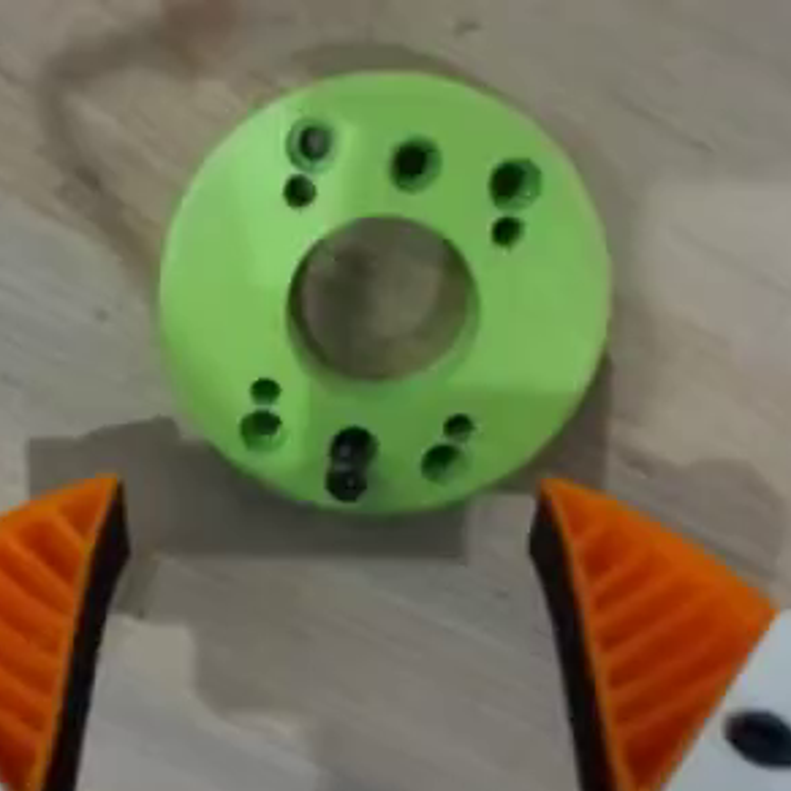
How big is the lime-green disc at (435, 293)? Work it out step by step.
Physical size ≈ 8.7 cm
Edge pixels: (161, 293), (607, 293)
Size in pixels = 607 - 161 = 446 px
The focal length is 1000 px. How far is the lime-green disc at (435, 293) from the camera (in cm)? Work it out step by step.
Distance = focal length * physical size / size in pixels = 1000 * 8.7 / 446 = 19.5 cm
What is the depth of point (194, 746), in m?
0.254
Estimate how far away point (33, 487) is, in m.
0.232
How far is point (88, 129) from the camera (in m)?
0.204
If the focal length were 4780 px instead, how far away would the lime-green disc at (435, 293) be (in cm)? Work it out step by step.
Distance = focal length * physical size / size in pixels = 4780 * 8.7 / 446 = 93.2 cm
